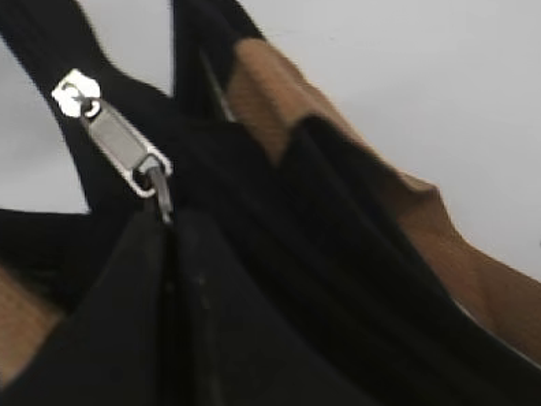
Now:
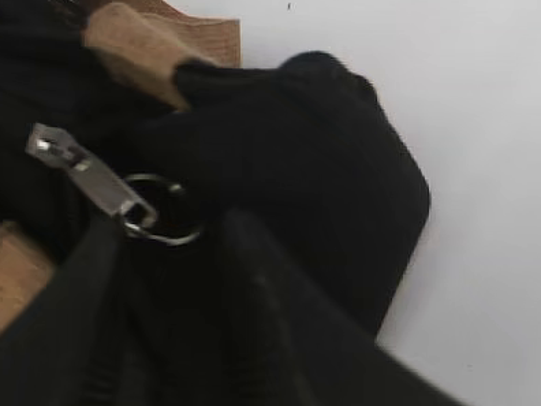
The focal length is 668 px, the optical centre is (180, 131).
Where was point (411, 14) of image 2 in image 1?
out of view
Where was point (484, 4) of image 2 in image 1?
out of view
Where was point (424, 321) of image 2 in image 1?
out of view
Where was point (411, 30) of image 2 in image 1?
out of view
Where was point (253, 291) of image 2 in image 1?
on the gripper
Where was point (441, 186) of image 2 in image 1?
out of view
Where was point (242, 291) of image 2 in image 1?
on the gripper
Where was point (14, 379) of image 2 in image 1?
on the gripper
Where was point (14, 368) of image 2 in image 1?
on the gripper
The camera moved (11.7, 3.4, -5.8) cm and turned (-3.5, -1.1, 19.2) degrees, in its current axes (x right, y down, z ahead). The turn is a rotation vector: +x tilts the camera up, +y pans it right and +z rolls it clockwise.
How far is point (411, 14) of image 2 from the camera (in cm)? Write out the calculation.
Same point in image 1: out of view, so can't triangulate
Estimated depth: about 34.1 cm
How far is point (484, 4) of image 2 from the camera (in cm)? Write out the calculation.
Same point in image 1: out of view, so can't triangulate
Estimated depth: about 33.2 cm
